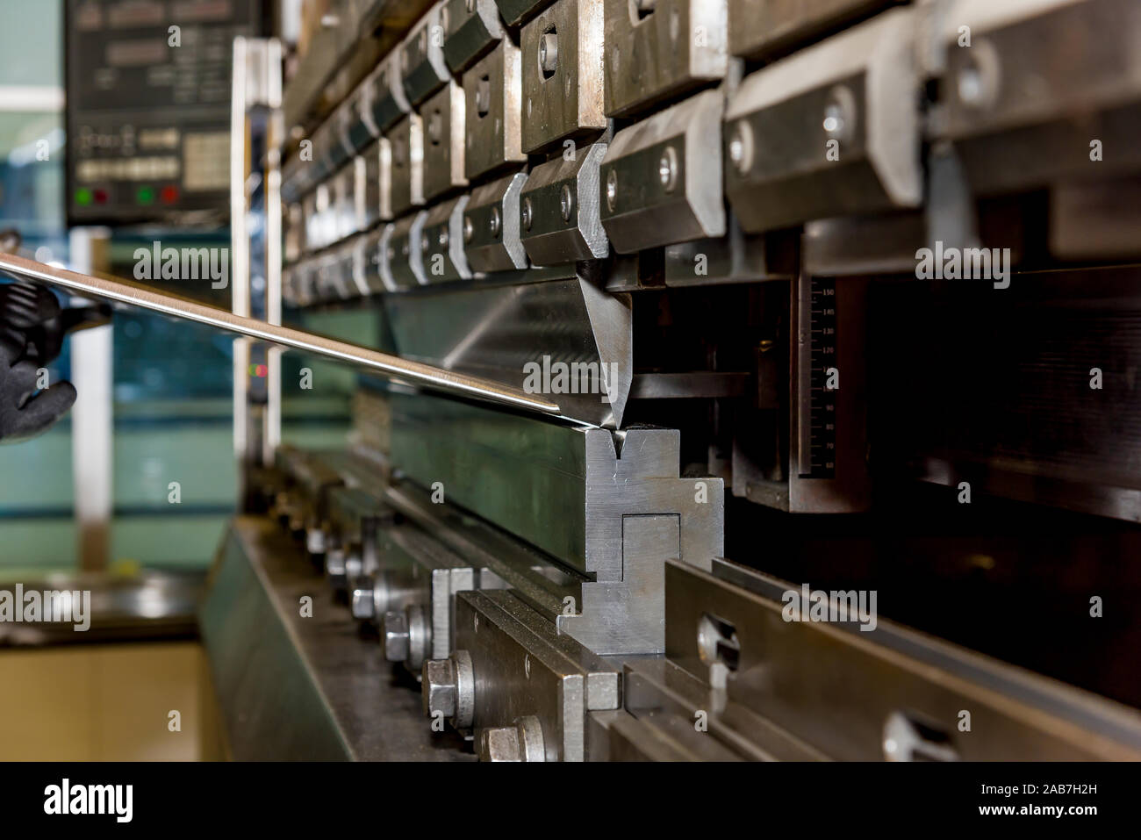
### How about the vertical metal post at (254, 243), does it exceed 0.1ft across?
yes

